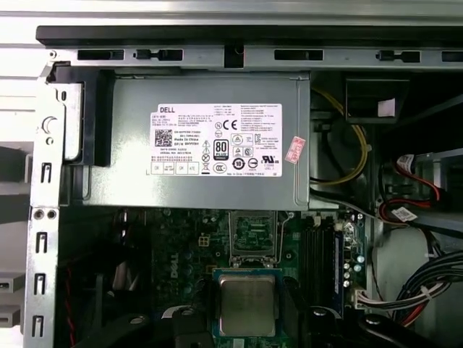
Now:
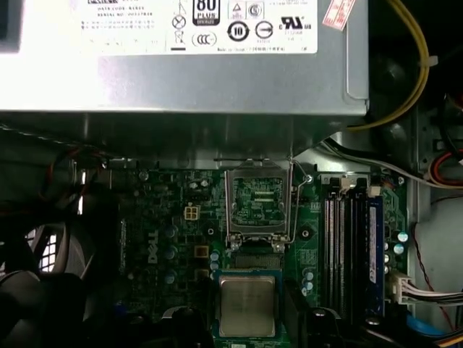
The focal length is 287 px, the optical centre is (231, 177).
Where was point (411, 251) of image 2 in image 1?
[369, 268]
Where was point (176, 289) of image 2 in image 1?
[191, 297]
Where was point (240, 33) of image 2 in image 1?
[239, 165]
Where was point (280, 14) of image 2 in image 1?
[261, 154]
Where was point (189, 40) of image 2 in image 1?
[212, 168]
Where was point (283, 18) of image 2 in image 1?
[263, 156]
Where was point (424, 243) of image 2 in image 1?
[379, 262]
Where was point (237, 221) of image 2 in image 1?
[238, 246]
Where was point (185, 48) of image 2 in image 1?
[209, 173]
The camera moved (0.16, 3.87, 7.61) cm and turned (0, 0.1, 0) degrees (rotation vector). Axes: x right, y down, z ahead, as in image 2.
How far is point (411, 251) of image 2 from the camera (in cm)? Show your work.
Match in image 1: (369, 268)
Lens distortion: small
Without the rotation = (369, 268) rotated by (0, -0.1, 0) degrees = (368, 268)
Parallax in x = 368 - 411 = -43 px
Pixels from centre = 368 - 231 = 137 px
Depth = (focal length × move right - pixels from centre × move ahead) / parallax = (287 × 0.16 - 137 × 7.61) / (-43) = (45.92 - 1042.57) / (-43) = -996.65 / (-43) = 23.2 cm
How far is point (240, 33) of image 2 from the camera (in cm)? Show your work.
Match in image 1: (239, 165)
Lens distortion: small
Without the rotation = (239, 165) rotated by (0, -0.1, 0) degrees = (238, 165)
Parallax in y = 165 - 33 = 132 px
Pixels from centre = 165 - 177 = -12 px
Depth = (focal length × move down - pixels from centre × move ahead) / parallax = (287 × 3.87 - (-12) × 7.61) / 132 = (1110.69 - (-91.32)) / 132 = 1202.01 / 132 = 9.1 cm
